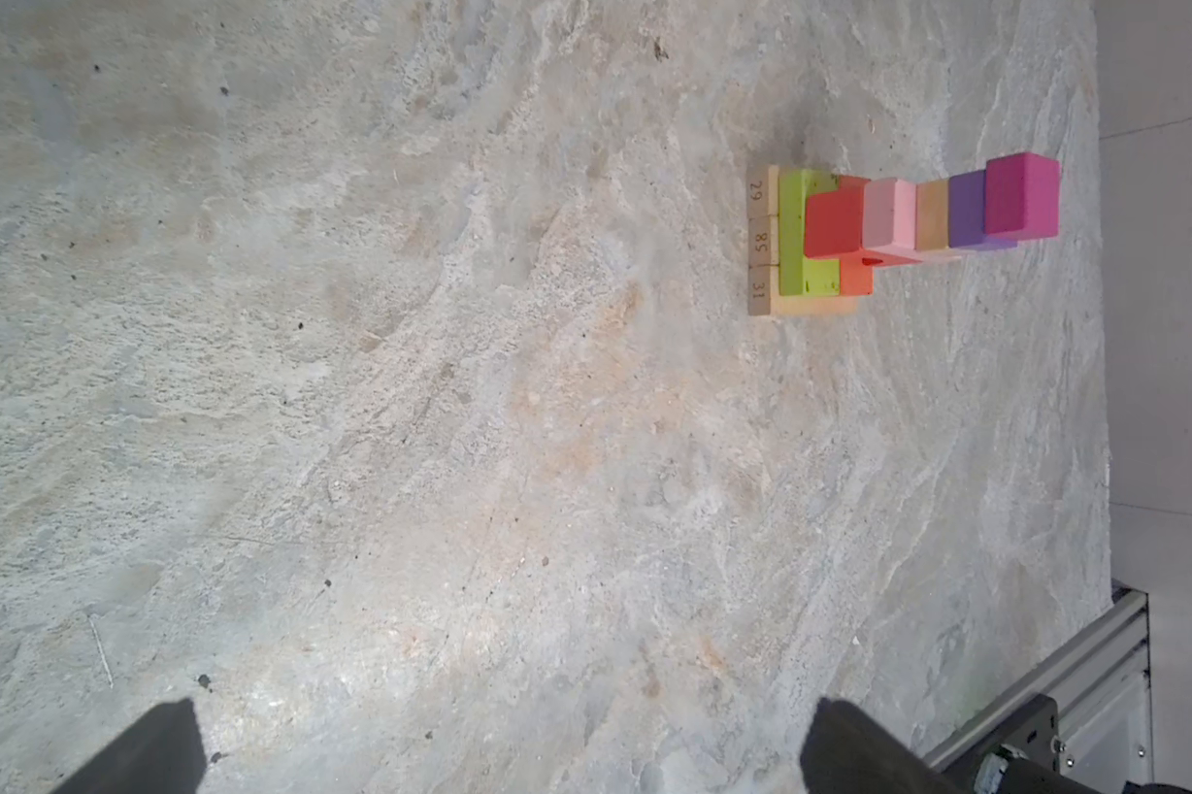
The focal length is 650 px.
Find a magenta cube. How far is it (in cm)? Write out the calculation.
Position in the image: (1022, 196)
Edges: (986, 196), (1059, 198)
Size in pixels = √((1059 - 986)² + (198 - 196)²) = 73 px
True size ≈ 3.0 cm
Depth = focal length · true size / size in pixels = 650 · 3.0 / 73 = 26.7 cm
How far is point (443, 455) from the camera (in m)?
0.270
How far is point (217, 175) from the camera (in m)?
0.226
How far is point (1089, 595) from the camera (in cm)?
58.3
